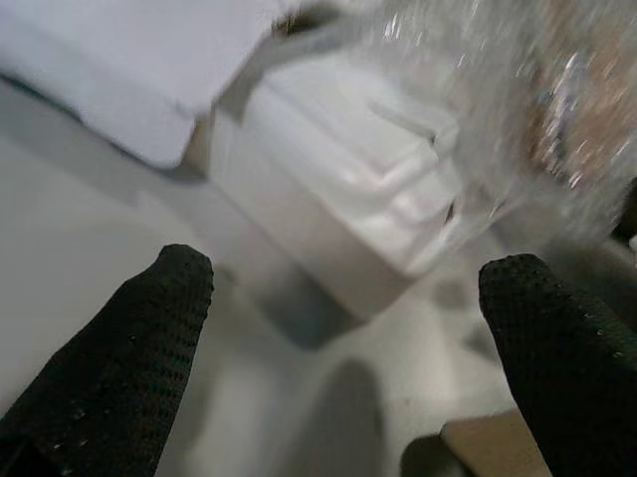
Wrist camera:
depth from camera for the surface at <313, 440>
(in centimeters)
10 cm, roughly.
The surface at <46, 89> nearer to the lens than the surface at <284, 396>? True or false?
false
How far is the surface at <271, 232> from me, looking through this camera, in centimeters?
Approximately 14 cm.
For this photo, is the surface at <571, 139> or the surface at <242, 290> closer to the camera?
The surface at <242, 290>, by the look of it.
